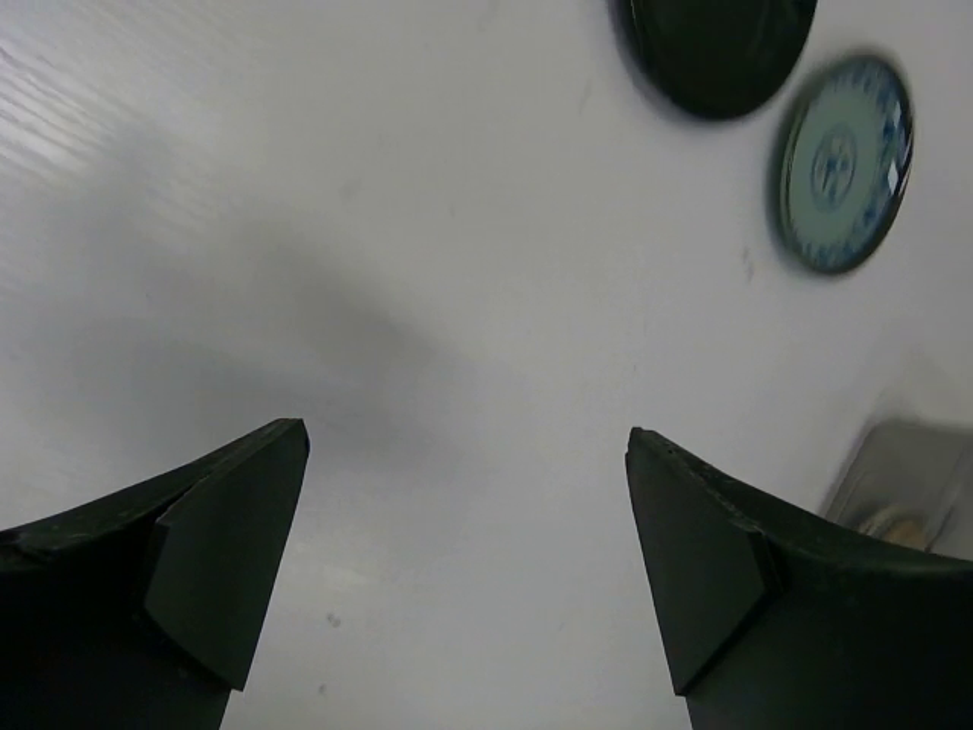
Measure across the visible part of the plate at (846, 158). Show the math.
Actual size: about 14.5 cm
Opposite edges: (827, 273), (863, 55)
Apparent size = sqrt((863 - 827)^2 + (273 - 55)^2) = 221 px
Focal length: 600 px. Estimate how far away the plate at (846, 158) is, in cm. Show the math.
Distance = focal length * actual size / apparent size = 600 * 14.5 / 221 = 39.4 cm
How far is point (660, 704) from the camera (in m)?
0.487
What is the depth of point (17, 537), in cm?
7.5
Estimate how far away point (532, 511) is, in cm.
35.6
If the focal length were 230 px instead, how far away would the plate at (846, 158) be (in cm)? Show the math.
Distance = focal length * actual size / apparent size = 230 * 14.5 / 221 = 15.1 cm
